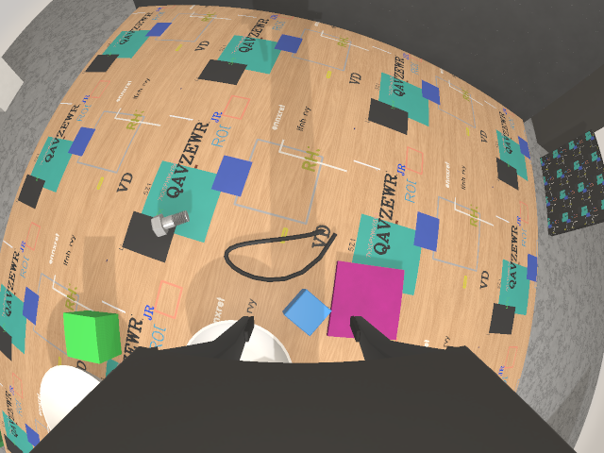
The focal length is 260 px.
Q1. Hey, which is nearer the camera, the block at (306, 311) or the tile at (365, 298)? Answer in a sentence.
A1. Depth-wise, of the block at (306, 311) and the tile at (365, 298), the nearer is the block.

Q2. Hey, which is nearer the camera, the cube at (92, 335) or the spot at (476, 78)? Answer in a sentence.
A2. Depth-wise, of the cube at (92, 335) and the spot at (476, 78), the nearer is the cube at (92, 335).

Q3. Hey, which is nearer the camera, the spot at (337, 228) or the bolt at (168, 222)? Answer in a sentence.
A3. Depth-wise, of the spot at (337, 228) and the bolt at (168, 222), the nearer is the bolt at (168, 222).

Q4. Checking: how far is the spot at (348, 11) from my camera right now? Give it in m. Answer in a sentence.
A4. The spot at (348, 11) lies at roughly 0.400 metres from the camera.

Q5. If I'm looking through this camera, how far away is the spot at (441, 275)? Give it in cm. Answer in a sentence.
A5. From the lens, the spot at (441, 275) is about 35.5 centimetres away.

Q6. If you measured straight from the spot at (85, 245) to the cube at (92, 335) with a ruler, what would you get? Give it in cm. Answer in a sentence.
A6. Measured in 3D, the distance from the spot at (85, 245) to the cube at (92, 335) is 14.2 centimetres.

